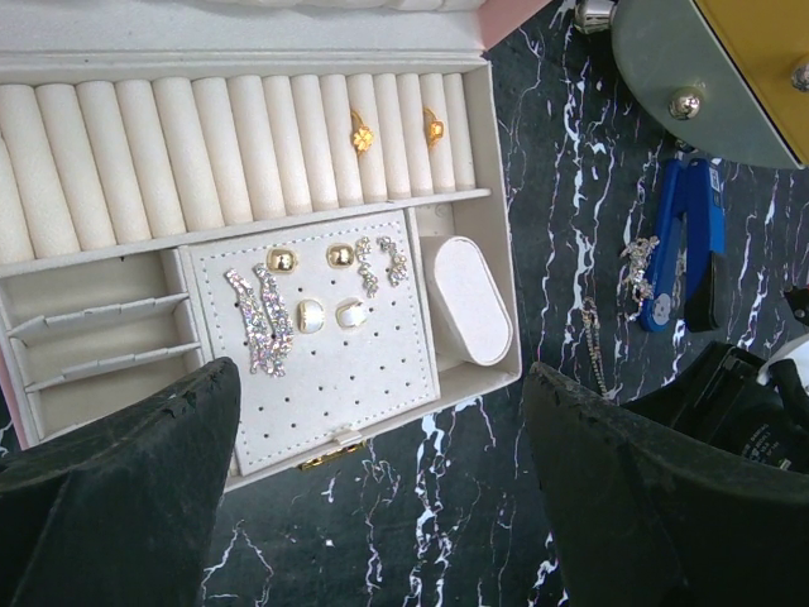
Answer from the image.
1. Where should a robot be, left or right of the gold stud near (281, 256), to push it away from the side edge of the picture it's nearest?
left
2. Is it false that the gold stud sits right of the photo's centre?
yes
